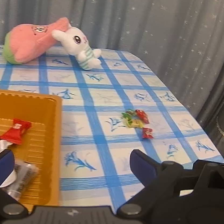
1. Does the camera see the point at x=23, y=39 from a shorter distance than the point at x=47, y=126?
no
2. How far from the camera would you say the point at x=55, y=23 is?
approximately 603 millimeters
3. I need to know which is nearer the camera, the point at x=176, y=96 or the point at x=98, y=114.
the point at x=98, y=114
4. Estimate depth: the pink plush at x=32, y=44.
approximately 573 millimeters
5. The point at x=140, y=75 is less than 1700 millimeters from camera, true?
yes
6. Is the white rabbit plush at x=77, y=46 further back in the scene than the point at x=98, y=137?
yes
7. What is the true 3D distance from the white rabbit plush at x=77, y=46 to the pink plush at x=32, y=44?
approximately 148 millimeters
